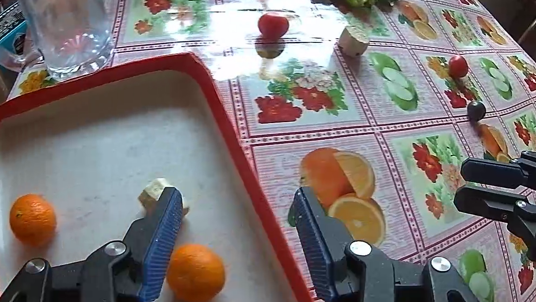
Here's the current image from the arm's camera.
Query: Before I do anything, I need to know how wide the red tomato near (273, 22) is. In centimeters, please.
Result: About 3.3 centimeters across.
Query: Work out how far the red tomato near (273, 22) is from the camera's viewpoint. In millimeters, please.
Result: Roughly 286 millimeters.
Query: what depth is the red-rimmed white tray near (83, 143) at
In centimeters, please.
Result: Its depth is about 20.6 centimeters.
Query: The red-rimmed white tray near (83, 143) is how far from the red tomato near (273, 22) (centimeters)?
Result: I'd say 21.8 centimeters.
